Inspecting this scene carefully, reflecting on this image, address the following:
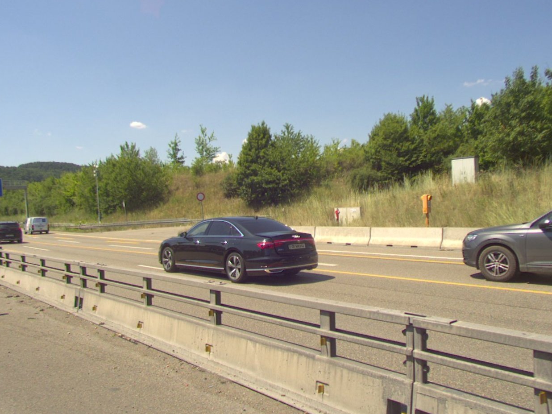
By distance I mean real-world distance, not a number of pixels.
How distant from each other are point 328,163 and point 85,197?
129ft

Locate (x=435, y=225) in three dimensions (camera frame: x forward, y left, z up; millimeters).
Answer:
(17985, -6426, -741)

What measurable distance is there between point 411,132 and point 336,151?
980 cm

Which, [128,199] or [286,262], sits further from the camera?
[128,199]

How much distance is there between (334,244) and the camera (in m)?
8.21

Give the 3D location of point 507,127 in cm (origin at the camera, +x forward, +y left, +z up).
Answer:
(2214, -1140, 380)

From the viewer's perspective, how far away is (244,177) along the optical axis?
5090cm

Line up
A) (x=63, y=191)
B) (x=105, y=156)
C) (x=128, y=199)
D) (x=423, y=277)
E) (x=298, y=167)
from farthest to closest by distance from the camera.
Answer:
(x=63, y=191)
(x=105, y=156)
(x=128, y=199)
(x=298, y=167)
(x=423, y=277)

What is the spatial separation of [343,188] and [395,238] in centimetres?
2603

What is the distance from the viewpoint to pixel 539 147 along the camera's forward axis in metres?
23.9

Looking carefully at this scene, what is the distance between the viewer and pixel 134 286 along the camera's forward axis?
9766mm

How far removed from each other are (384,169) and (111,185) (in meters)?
36.1

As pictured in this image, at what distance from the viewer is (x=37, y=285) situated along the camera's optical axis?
883cm

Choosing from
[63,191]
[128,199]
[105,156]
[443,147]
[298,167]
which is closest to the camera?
[443,147]

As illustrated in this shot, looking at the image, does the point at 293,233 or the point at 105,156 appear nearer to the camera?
the point at 293,233

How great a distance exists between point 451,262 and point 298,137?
39.8 m

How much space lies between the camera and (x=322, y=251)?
8.14m

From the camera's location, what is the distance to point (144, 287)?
9.74 meters

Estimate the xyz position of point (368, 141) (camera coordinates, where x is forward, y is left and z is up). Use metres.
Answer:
(44.86, -9.26, 6.35)

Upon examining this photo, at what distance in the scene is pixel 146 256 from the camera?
17259mm

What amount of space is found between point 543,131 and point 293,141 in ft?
111

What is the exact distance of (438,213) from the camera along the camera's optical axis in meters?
21.5

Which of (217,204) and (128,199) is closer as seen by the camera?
(217,204)
